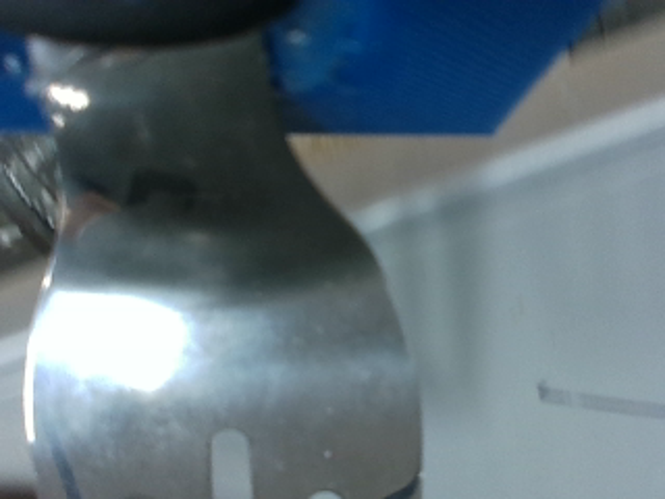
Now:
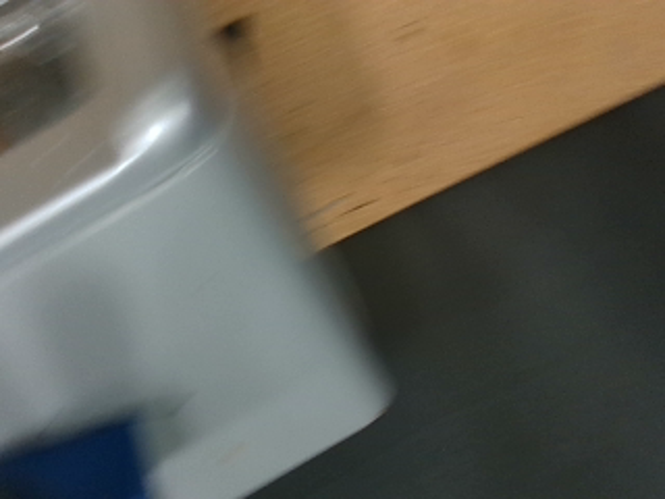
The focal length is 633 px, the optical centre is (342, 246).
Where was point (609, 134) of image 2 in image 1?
out of view
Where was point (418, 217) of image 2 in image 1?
out of view
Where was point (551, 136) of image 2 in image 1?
out of view
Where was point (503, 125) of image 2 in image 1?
out of view
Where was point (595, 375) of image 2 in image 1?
out of view
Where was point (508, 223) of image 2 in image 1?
out of view
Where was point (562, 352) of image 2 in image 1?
out of view
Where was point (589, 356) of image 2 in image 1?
out of view
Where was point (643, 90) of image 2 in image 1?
out of view
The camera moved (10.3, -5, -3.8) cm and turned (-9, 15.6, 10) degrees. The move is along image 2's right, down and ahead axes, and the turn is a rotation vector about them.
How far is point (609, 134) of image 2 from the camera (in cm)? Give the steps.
In image 1: out of view, so can't triangulate
Depth ~ 56.3 cm
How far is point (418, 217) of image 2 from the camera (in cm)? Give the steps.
In image 1: out of view, so can't triangulate
Depth ~ 56.5 cm
